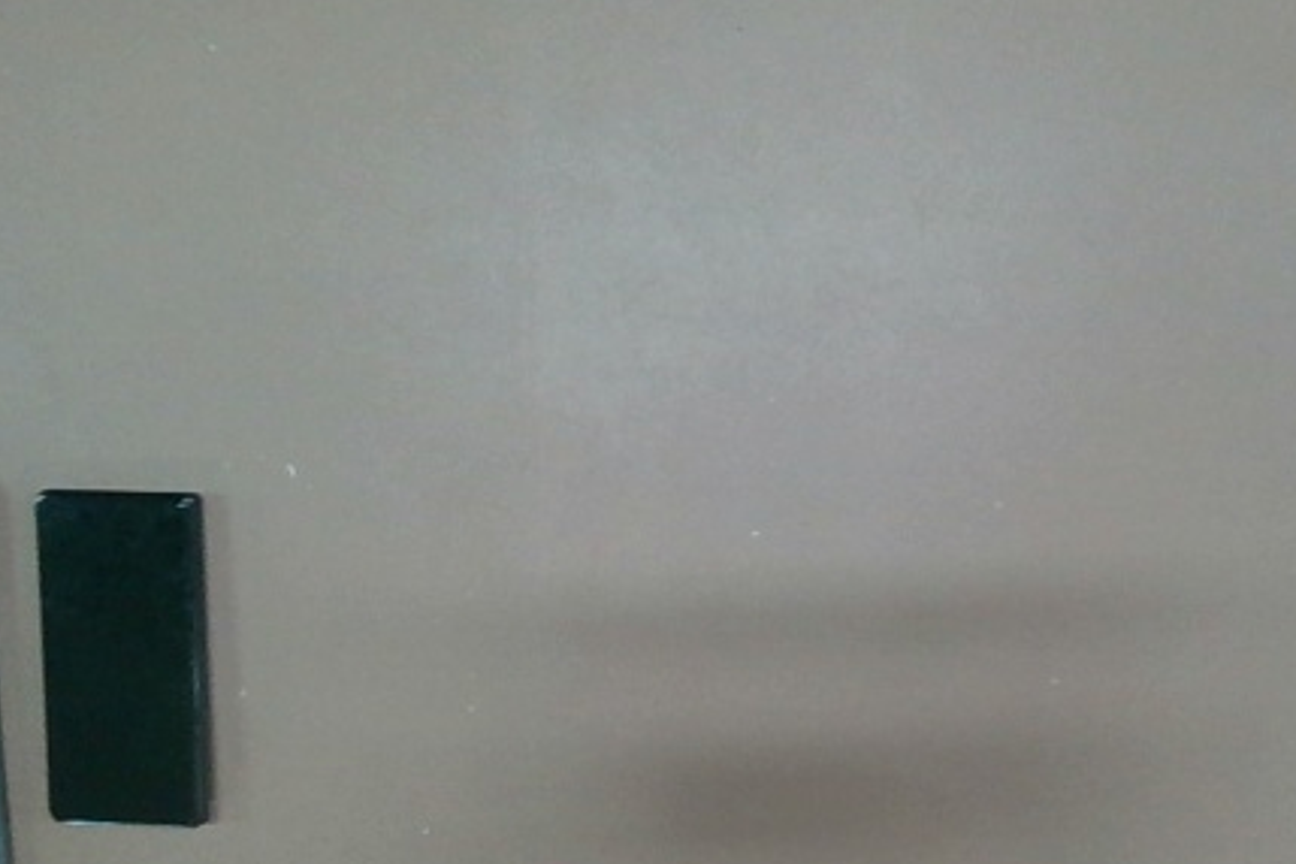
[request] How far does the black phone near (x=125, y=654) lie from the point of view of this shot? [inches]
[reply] 21.1 inches
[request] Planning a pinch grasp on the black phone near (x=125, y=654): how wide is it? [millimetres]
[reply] 75 millimetres
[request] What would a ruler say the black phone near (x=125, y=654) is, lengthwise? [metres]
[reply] 0.155 metres
